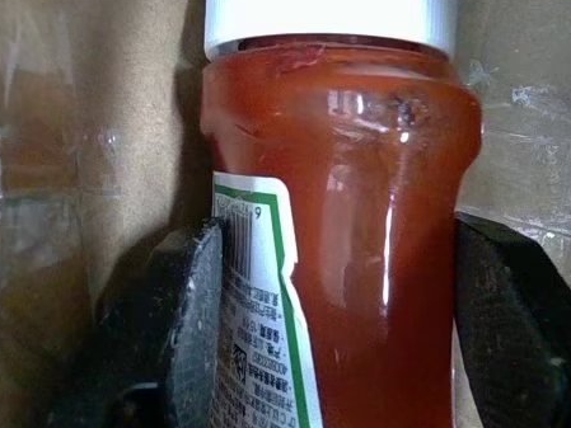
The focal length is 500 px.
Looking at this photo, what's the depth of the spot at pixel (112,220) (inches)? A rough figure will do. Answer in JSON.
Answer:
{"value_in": 4}
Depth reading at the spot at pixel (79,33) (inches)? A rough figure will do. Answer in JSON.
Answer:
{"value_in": 4}
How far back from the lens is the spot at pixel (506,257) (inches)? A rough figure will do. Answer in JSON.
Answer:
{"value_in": 3}
